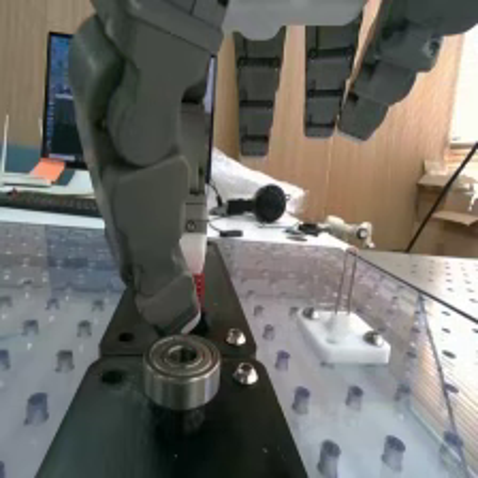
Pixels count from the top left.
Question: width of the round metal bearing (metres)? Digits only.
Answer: 0.022

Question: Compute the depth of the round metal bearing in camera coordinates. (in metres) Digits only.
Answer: 0.083

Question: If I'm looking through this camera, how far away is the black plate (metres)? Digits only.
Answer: 0.091

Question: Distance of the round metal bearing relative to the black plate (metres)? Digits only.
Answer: 0.023

